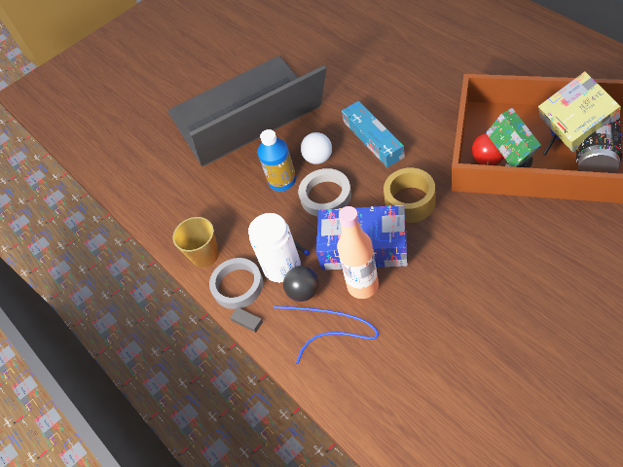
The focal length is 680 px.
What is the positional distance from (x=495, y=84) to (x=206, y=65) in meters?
0.715

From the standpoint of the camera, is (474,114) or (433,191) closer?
(433,191)

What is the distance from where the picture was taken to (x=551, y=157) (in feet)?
4.469

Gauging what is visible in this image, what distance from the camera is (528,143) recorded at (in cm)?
124.0

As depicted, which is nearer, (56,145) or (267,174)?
(267,174)

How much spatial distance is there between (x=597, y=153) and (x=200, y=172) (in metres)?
0.824

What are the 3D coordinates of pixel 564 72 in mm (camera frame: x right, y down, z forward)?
(568, -363, 1491)

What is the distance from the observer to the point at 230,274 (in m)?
1.337

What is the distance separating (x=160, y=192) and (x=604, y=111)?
926 mm

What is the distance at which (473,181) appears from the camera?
132.0cm

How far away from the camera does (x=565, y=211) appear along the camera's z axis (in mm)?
1288

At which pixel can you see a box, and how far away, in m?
[578, 110], 1.274 m

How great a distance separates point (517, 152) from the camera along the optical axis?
126.9 cm

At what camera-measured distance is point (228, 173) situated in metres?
1.485

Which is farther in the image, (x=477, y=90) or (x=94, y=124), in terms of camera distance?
(x=94, y=124)

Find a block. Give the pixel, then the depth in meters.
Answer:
[246,319], 1.258 meters

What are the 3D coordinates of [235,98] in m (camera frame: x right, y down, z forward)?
(-0.179, -0.316, 1.597)

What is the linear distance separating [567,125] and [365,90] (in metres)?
0.479

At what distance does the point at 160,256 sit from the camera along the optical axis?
1390mm
